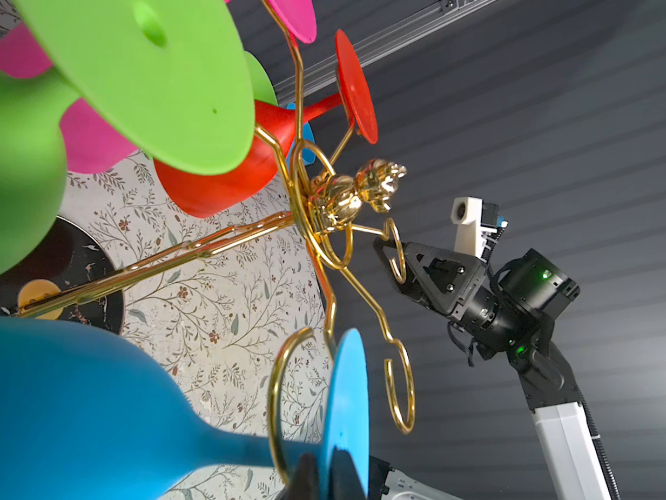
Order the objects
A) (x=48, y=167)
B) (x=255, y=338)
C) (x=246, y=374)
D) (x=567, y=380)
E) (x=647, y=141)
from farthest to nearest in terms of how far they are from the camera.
1. (x=647, y=141)
2. (x=255, y=338)
3. (x=246, y=374)
4. (x=567, y=380)
5. (x=48, y=167)

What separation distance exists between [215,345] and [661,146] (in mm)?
822

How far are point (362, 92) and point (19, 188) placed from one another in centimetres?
23.6

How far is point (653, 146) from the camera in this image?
671 millimetres

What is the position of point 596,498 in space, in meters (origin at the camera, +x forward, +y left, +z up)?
(0.423, -0.308, -0.273)

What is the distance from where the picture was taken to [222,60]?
113 millimetres

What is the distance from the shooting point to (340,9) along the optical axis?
2.350 feet

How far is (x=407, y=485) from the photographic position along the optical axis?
21.52 inches

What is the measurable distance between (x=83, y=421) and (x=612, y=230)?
0.843 meters

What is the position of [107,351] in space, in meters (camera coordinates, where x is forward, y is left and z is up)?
(0.127, 0.081, -0.034)

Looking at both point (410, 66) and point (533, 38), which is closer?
point (533, 38)

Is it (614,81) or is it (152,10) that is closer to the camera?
(152,10)

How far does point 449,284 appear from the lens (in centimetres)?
39.8

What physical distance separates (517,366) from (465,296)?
124 mm

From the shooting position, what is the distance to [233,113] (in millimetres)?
112

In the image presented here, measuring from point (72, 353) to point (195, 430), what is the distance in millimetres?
49

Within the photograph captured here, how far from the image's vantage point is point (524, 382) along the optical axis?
0.446 m

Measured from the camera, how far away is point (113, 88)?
0.072m

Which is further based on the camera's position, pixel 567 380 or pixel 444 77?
pixel 444 77

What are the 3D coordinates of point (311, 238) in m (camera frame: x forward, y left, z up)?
(0.190, 0.011, 0.005)

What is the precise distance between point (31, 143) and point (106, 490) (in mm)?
104

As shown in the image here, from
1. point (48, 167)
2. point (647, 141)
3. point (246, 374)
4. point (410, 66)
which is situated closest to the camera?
point (48, 167)

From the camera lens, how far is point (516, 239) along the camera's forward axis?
755mm
